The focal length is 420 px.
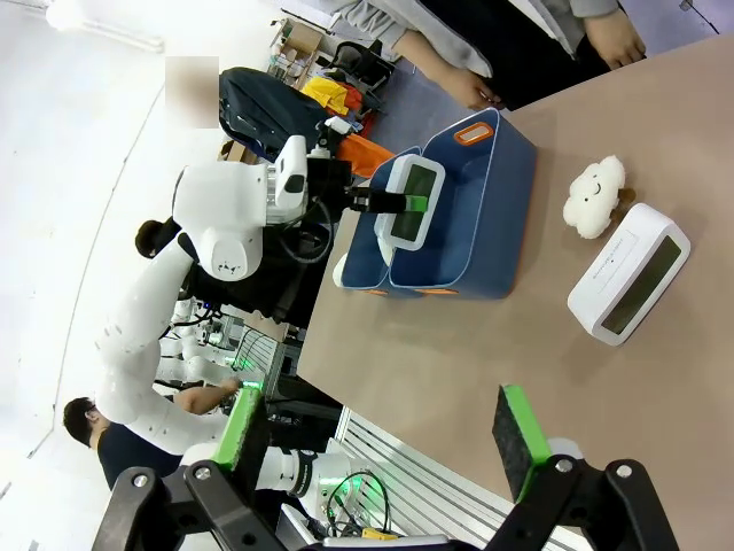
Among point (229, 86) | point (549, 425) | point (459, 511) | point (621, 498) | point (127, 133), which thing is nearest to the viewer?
point (621, 498)

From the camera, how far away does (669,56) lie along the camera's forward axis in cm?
38.0

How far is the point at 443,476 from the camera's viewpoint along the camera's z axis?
0.736 m

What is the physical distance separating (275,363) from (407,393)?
1.511m

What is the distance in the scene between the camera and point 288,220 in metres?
0.520

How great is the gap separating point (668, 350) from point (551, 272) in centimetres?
19.7

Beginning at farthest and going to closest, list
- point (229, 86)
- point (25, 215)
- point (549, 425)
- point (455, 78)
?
point (25, 215)
point (229, 86)
point (455, 78)
point (549, 425)

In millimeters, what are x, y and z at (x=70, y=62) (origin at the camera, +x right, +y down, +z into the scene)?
(-3574, -2653, 3577)

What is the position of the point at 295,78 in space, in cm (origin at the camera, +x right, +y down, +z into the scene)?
(-78.2, -221.4, 410.0)

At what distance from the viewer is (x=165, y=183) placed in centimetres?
465.6

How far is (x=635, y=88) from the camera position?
428mm

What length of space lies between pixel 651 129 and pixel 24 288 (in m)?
5.227

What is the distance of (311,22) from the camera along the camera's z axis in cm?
381.5

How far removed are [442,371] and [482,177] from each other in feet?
1.087

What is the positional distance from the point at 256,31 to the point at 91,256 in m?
3.177

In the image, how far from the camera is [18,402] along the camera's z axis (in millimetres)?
3444

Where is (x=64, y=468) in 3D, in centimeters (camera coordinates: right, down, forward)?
(-323.5, 198.4, 328.6)

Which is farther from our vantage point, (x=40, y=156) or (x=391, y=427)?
(x=40, y=156)

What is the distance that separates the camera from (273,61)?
398.7 cm

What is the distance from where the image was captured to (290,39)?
3.907m

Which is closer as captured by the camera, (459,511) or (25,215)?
(459,511)

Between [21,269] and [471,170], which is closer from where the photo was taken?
[471,170]

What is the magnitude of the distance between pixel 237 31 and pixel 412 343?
4637 mm
